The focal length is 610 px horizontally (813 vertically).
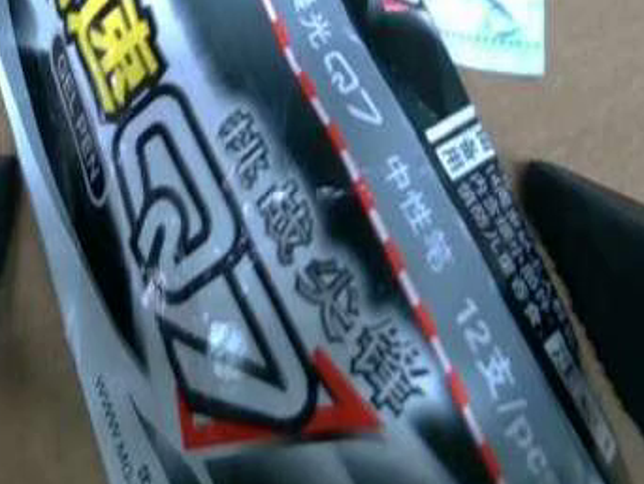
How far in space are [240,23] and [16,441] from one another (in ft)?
0.241

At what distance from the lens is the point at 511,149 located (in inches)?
5.14

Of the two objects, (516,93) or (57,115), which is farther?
(516,93)

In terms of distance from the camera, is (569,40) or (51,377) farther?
(569,40)

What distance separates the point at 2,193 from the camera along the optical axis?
10.5 centimetres

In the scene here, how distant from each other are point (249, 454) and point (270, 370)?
1.1 centimetres

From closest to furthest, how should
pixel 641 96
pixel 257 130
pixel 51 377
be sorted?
pixel 257 130 < pixel 51 377 < pixel 641 96

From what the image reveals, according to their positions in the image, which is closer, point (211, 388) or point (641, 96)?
point (211, 388)

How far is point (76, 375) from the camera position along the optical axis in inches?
4.43

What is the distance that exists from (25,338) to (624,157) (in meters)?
0.123

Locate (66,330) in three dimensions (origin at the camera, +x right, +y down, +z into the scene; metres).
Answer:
(-0.049, 0.013, 0.110)

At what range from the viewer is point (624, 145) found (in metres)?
0.134

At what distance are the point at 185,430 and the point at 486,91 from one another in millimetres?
80

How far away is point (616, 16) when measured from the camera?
14.0 centimetres

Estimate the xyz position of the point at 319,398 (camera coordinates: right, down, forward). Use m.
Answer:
(-0.001, 0.016, 0.088)

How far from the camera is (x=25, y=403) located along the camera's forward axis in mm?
111

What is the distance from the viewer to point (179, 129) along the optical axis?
0.297 ft

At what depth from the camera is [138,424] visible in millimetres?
99

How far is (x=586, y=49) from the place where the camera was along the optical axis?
137 mm

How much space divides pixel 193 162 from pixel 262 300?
0.062 ft

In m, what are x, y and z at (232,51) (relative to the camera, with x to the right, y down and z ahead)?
(-0.013, -0.022, 0.089)

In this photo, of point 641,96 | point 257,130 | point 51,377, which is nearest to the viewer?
point 257,130
